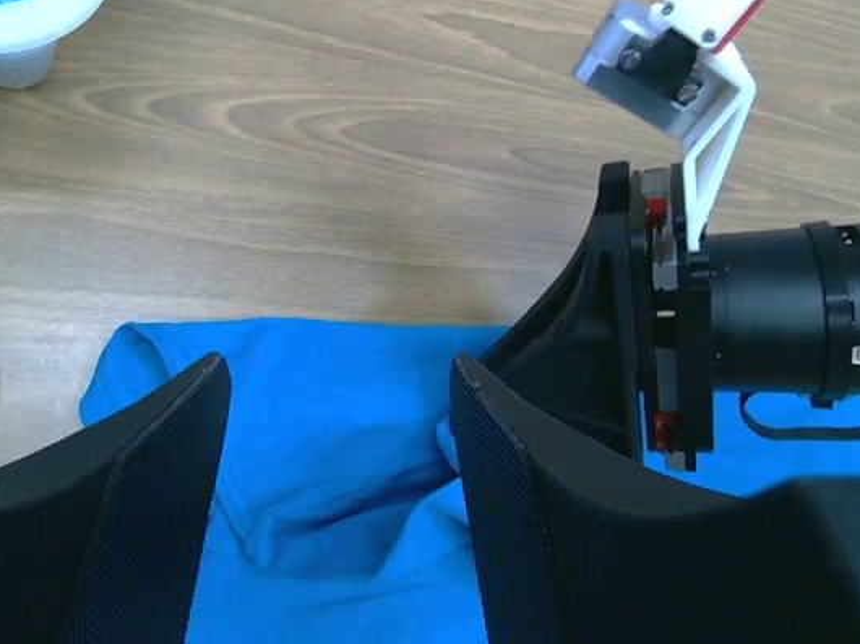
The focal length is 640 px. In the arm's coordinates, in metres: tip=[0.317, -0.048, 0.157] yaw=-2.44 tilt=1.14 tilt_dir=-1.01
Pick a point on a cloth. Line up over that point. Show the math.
Cloth: at (338, 563)
Spot straight below the gripper: (256, 406)
Offset right in the image ≈ 0.037 m
Offset up in the image ≈ -0.066 m
Image right, in the arm's axes = (cos(yaw), sin(yaw)) = (cos(-2.44), sin(-2.44)) = (-0.764, -0.645)
Image up, in the arm's axes = (-sin(yaw), cos(yaw)) = (0.645, -0.764)
Move = offset right × image right + offset up × image up = 0.037 × (-0.764, -0.645) + (-0.066) × (0.645, -0.764) = (-0.071, 0.027) m
Target = tip + move = (0.317, -0.048) + (-0.071, 0.027) = (0.246, -0.021) m
Length of the move = √((-0.071)² + 0.027²) = 0.076 m
Already lined up (within 0.02 m)? 0.076 ≥ 0.02, so no
